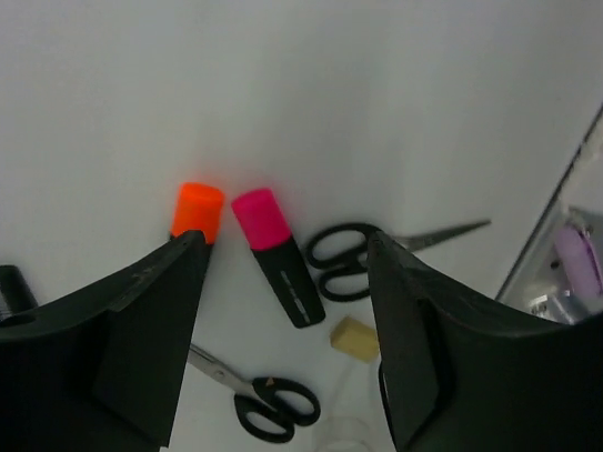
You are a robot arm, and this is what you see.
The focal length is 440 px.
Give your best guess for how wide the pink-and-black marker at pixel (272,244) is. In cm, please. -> I'd estimate 2.6 cm.
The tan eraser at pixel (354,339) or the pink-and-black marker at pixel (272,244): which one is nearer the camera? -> Closer: the pink-and-black marker
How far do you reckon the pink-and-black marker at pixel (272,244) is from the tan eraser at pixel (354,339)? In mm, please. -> The distance is about 97 mm.
